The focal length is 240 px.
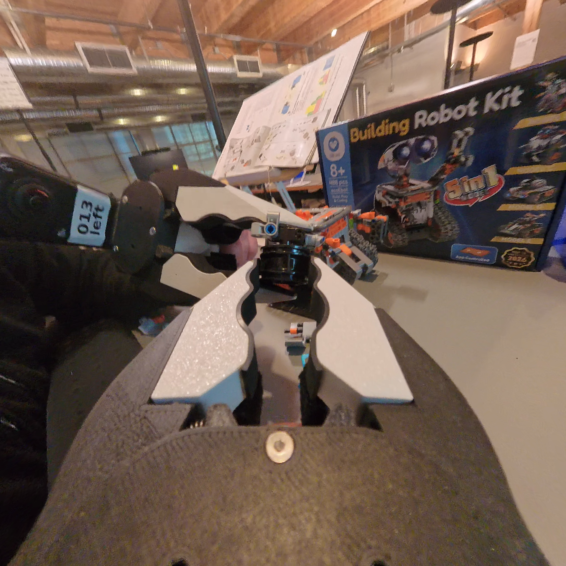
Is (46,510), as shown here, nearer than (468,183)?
Yes

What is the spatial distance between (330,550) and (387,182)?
0.425m

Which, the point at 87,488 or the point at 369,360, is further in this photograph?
the point at 369,360

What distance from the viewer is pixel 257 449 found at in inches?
1.93

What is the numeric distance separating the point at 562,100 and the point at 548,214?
0.113 meters

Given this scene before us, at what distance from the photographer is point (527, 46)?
12.695ft

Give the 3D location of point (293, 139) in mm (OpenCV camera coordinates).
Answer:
(23, -308, 509)

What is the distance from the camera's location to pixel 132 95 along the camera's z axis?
4743 millimetres

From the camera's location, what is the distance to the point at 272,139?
557mm

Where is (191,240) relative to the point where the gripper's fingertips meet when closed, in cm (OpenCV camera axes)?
(-7.6, -2.0, 4.2)

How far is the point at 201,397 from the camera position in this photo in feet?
0.205

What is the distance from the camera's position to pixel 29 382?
24.9 cm

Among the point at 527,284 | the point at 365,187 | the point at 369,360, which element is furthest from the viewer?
the point at 365,187

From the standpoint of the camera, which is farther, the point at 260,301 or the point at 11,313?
the point at 11,313

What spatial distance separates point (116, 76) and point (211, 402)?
5.683 m

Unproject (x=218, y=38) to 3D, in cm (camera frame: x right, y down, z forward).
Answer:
(-130.7, -493.2, 479.5)

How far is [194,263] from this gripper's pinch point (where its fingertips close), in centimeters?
6.4

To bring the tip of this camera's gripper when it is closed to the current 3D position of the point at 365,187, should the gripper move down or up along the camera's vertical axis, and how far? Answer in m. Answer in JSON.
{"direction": "up", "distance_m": 0.148}

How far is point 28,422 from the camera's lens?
222 mm

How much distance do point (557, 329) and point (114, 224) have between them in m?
0.411

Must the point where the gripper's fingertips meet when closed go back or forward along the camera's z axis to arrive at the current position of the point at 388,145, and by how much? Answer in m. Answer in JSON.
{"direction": "forward", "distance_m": 0.198}

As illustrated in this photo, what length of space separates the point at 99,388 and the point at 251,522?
0.965ft

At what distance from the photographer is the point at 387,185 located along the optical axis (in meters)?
0.379

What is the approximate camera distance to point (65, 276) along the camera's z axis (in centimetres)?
34.0

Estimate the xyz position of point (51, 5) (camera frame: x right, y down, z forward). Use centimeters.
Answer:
(-318.8, -382.1, 326.5)

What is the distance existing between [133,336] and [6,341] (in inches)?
4.67

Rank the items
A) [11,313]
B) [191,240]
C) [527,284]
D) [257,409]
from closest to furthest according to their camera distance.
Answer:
[191,240]
[257,409]
[11,313]
[527,284]
